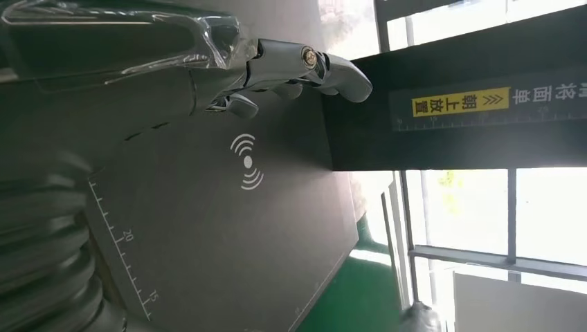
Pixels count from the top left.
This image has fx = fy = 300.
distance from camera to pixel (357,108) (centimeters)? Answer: 40.0 cm
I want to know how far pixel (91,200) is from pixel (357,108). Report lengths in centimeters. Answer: 31.9 cm
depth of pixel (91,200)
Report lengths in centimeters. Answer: 17.9 cm
